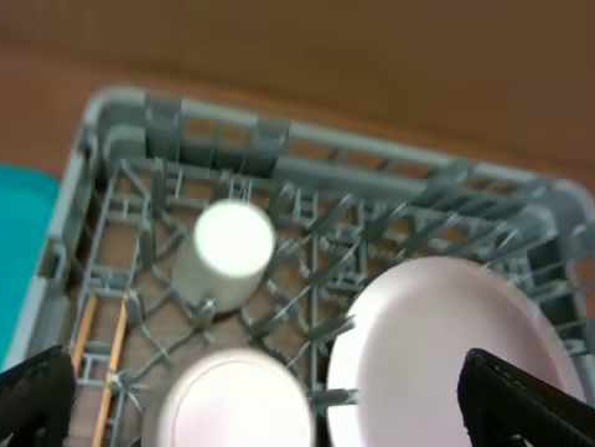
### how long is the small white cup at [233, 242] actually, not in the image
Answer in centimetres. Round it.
Around 8 centimetres.

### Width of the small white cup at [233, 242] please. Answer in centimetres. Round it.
Around 6 centimetres.

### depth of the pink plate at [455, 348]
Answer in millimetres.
Around 271 millimetres.

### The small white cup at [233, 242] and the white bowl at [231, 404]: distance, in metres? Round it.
Around 0.10 metres.

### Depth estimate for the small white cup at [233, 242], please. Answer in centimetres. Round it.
Around 27 centimetres.

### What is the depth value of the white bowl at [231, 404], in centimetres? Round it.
Around 25 centimetres.

